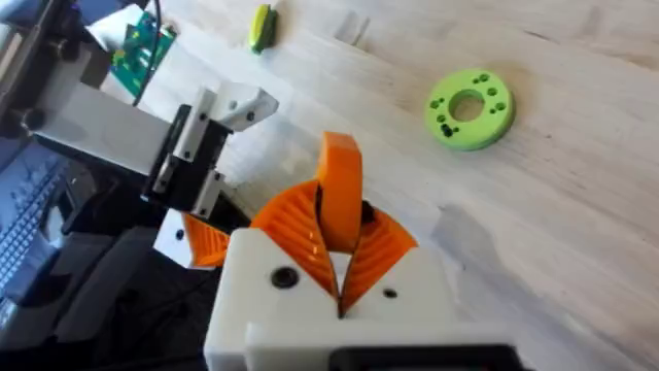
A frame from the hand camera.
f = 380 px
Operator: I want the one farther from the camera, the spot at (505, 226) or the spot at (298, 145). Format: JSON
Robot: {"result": "spot at (298, 145)"}
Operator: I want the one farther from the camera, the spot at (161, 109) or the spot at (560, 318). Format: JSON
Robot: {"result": "spot at (161, 109)"}
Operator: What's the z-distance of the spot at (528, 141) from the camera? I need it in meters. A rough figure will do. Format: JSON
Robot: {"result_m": 0.38}
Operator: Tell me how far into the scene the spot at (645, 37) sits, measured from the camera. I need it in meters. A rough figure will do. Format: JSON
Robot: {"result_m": 0.35}
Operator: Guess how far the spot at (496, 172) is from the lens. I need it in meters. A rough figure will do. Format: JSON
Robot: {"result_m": 0.39}
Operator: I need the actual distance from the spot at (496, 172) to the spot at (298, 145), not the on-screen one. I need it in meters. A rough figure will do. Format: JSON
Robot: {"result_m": 0.26}
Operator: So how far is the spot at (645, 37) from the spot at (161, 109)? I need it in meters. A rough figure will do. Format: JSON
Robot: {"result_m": 0.72}
